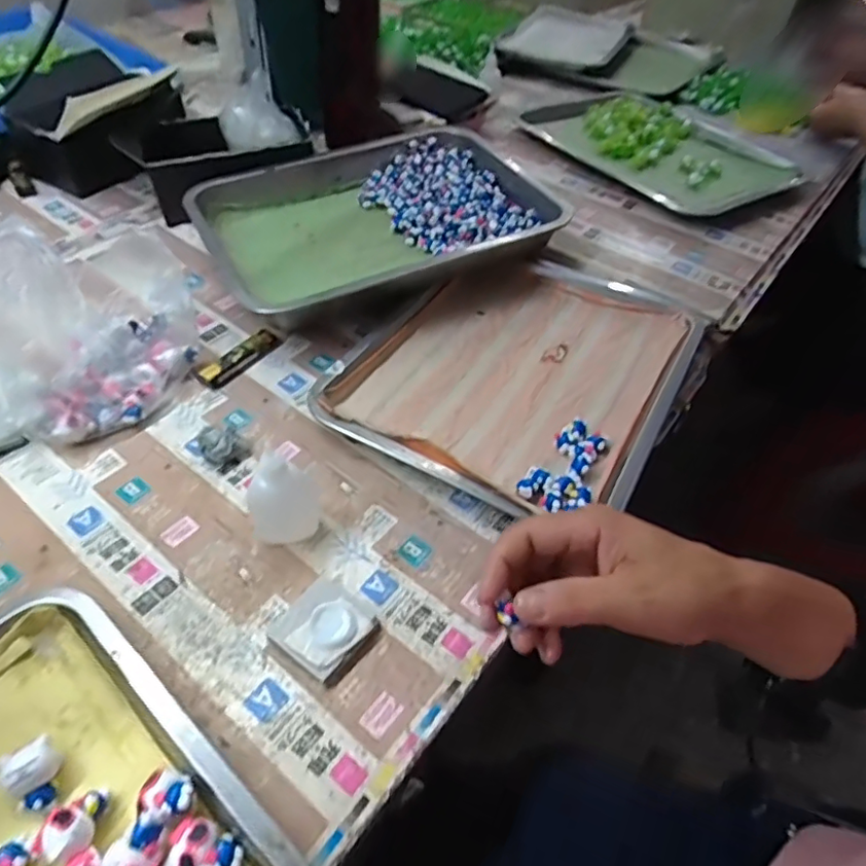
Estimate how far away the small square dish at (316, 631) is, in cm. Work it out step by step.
Opposite edges: (357, 596), (296, 664)
Actual span ≈ 5.6 cm
Apparent span = sqrt((357 - 296)^2 + (664 - 596)^2) = 91 px
Focal length ≈ 600 px
Depth = focal length * actual span / apparent span = 600 * 5.6 / 91 = 36.9 cm
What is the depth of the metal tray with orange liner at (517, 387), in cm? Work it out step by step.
Opposite edges: (366, 337), (645, 465)
Actual span ≈ 27.5 cm
Apparent span = sqrt((645 - 366)^2 + (465 - 337)^2) = 307 px
Depth = focal length * actual span / apparent span = 600 * 27.5 / 307 = 53.7 cm
